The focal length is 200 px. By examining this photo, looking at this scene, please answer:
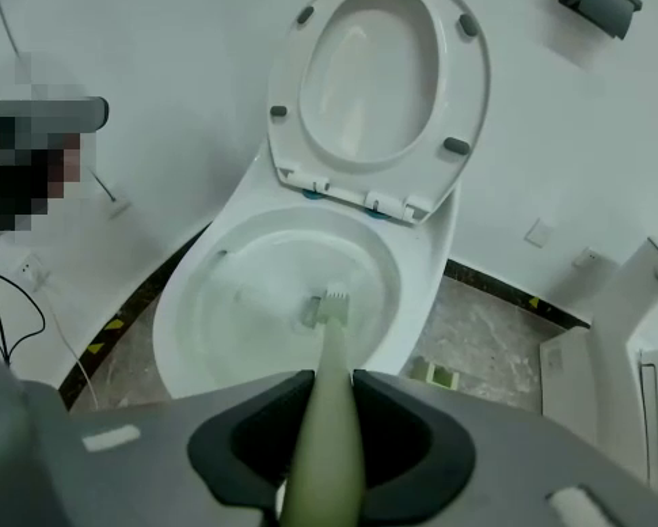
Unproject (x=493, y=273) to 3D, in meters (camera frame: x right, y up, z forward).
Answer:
(0.683, -0.038, 0.714)

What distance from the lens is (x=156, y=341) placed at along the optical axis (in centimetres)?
20.4

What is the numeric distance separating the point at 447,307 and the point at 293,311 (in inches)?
23.97

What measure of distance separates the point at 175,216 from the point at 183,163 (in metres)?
0.21

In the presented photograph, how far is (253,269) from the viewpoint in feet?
1.35

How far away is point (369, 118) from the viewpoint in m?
0.31

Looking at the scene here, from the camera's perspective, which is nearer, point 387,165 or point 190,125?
point 387,165

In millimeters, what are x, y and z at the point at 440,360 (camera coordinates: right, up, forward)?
(369, -321, 587)

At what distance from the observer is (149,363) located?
1.670 feet

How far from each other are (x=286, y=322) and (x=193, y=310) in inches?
7.80

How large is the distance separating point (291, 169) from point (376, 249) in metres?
0.23

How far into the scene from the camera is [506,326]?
672 mm

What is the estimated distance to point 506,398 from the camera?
1.596 feet

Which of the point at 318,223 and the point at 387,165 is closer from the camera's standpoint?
the point at 387,165

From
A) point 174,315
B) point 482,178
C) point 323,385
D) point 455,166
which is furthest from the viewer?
point 482,178

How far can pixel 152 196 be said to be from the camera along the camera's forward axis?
58.5 cm

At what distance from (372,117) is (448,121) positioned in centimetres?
12.7

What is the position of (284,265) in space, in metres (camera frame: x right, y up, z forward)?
(-0.099, -0.004, 0.447)

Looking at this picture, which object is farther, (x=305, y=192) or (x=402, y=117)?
(x=305, y=192)

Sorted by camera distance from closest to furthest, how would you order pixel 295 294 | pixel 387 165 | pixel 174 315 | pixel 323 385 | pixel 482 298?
pixel 323 385 → pixel 174 315 → pixel 387 165 → pixel 295 294 → pixel 482 298

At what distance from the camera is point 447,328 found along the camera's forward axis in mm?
666

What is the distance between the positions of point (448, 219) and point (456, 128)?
140 mm

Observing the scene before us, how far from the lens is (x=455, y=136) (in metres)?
0.24
